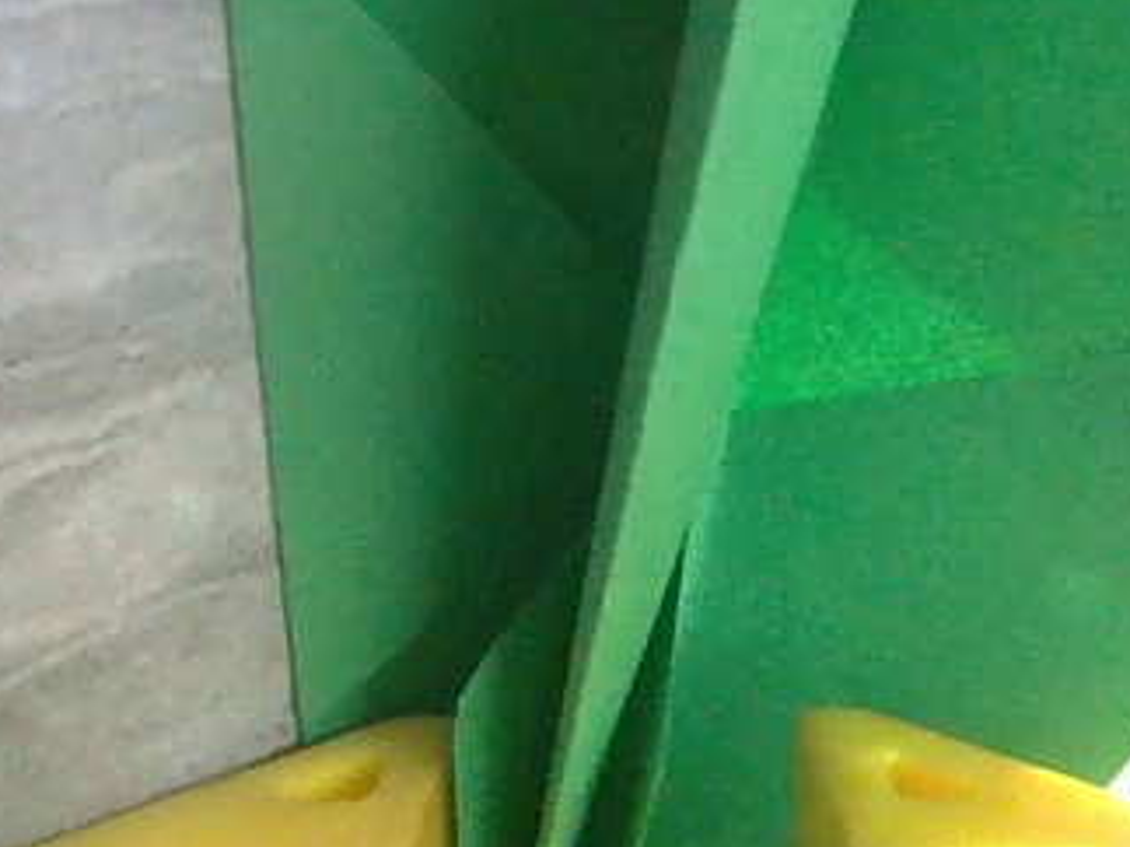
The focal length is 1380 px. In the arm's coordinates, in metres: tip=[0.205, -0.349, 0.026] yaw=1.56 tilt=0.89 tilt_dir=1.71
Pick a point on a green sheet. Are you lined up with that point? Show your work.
Green sheet: at (883, 183)
Going straight down, the gripper lands at: (627, 788)
Offset right in the image ≈ 0.005 m
Offset up in the image ≈ 0.043 m
Image right, in the arm's axes = (cos(yaw), sin(yaw)) = (cos(1.56), sin(1.56)) = (0.011, 1.000)
Image up, in the arm's axes = (-sin(yaw), cos(yaw)) = (-1.000, 0.011)
Move = offset right · image right + offset up · image up = 0.005 · (0.011, 1.000) + 0.043 · (-1.000, 0.011) = (-0.043, 0.005) m
Goal = tip + move = (0.205, -0.349) + (-0.043, 0.005) = (0.162, -0.344) m
Length of the move = √((-0.043)² + 0.005²) = 0.043 m
Lined up (within 0.02 m)? 0.043 ≥ 0.02, so no
